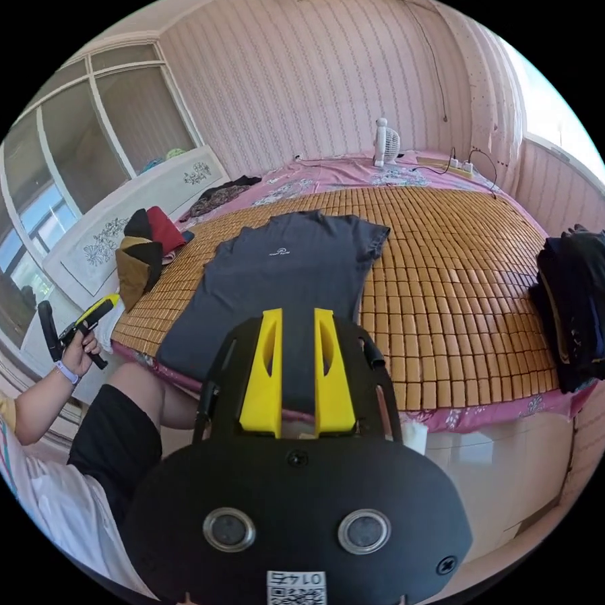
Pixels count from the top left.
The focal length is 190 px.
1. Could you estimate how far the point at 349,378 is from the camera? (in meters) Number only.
0.072
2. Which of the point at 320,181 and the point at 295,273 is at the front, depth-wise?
point at 295,273
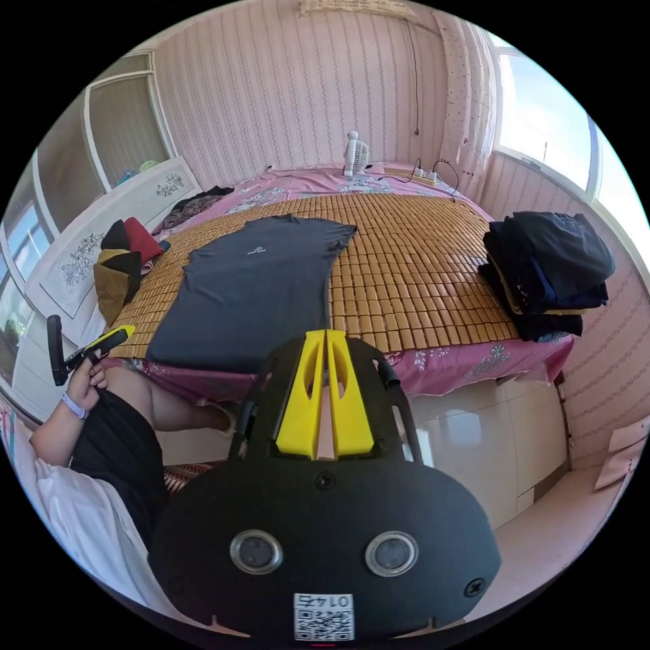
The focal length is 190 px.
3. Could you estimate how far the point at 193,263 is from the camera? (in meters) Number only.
0.519
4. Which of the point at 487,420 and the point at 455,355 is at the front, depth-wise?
point at 455,355
